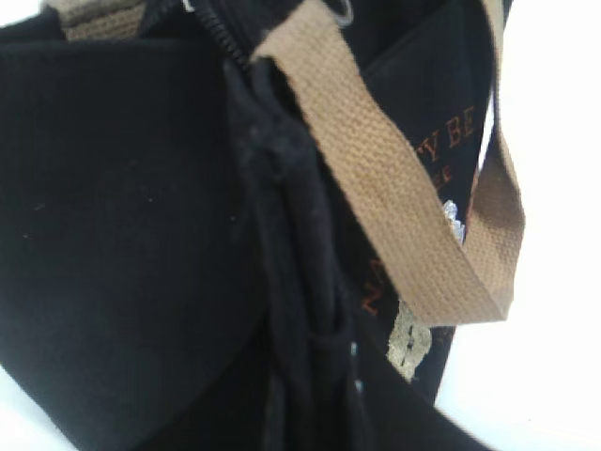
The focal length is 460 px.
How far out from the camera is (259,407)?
72mm

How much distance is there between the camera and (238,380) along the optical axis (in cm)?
8.0

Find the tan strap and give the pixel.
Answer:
(394, 201)

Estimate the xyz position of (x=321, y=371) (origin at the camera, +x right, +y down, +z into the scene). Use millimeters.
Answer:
(3, 30, 88)

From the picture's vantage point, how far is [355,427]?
0.067 meters

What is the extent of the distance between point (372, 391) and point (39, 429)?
0.196 meters

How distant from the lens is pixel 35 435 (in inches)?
8.17

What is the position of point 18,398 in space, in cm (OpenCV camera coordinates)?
(-12.9, 8.4, 21.1)

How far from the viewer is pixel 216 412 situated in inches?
2.76

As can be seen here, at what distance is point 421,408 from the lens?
0.074 meters

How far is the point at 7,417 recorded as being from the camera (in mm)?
207

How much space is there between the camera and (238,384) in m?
0.079
